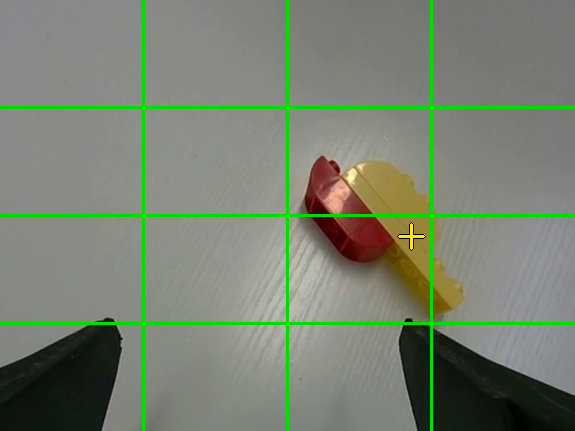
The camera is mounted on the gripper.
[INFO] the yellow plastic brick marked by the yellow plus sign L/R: right
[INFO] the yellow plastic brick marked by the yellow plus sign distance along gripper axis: 103 mm
